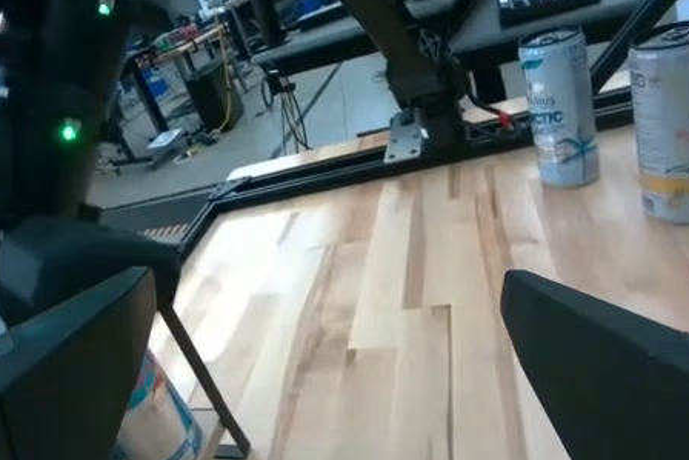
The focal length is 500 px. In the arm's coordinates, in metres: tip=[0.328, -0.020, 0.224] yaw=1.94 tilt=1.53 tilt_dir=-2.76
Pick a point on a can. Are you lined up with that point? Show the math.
Can: pixel (674, 53)
Where the gripper would land if it went straight down: below the picture
Gap right in the picture: about 0.266 m
Gap up in the picture: about 0.280 m
Picture right, in the arm's axes = (cos(yaw), sin(yaw)) = (cos(1.94), sin(1.94)) = (-0.361, 0.933)
Picture up, in the arm's axes = (-sin(yaw), cos(yaw)) = (-0.933, -0.361)
Move = gap right * picture right + gap up * picture up = 0.266 * (-0.361, 0.933) + 0.280 * (-0.933, -0.361) = (-0.357, 0.147) m
New position = tip + move = (0.328, -0.020) + (-0.357, 0.147) = (-0.029, 0.127) m
Length of the move = sqrt((-0.357)^2 + 0.147^2) = 0.386 m
Lined up (within 0.02 m)? 0.386 >= 0.02, so no
